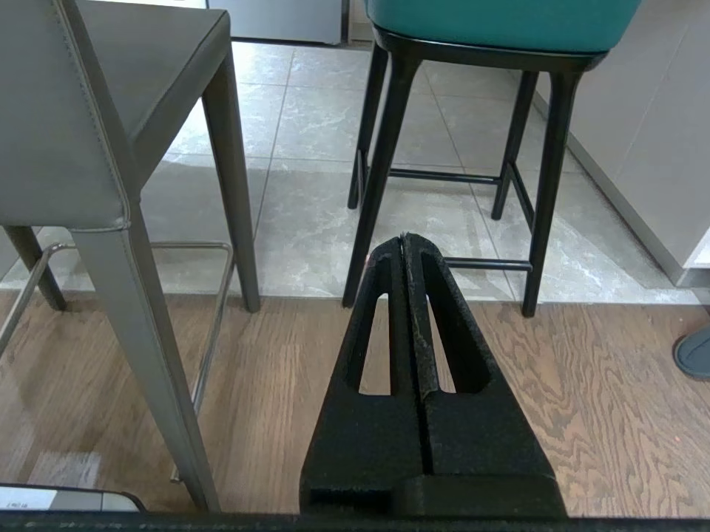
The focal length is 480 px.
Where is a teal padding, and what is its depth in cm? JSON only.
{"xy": [523, 24], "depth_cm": 63.9}
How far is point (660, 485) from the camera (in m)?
0.770
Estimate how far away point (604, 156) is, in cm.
135.1
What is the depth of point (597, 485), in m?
0.763
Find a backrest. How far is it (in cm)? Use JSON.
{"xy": [10, 152], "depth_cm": 28.8}
